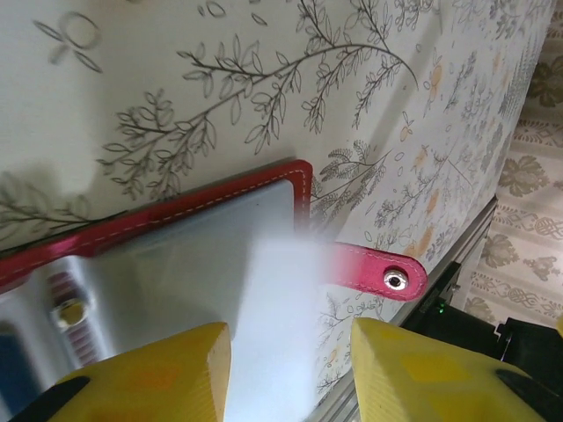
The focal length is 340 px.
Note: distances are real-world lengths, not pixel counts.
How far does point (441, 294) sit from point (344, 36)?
About 0.348 m.
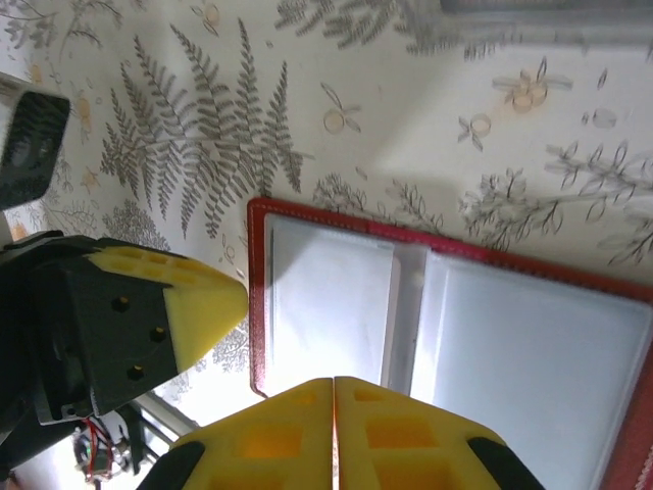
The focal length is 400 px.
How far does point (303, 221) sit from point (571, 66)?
About 0.099 m.
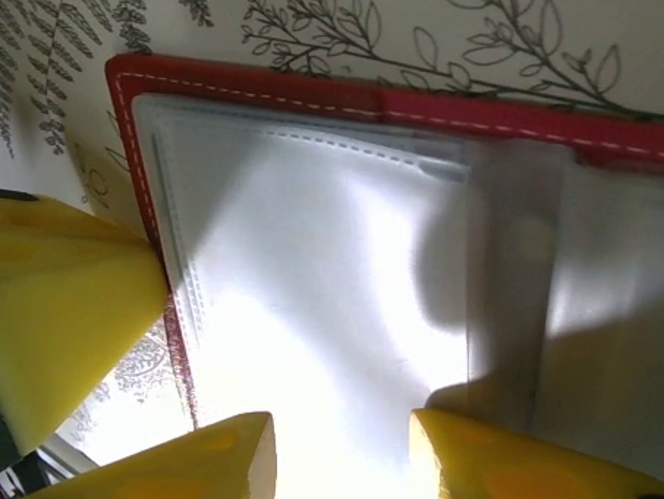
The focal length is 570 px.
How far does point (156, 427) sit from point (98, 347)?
About 0.076 m.
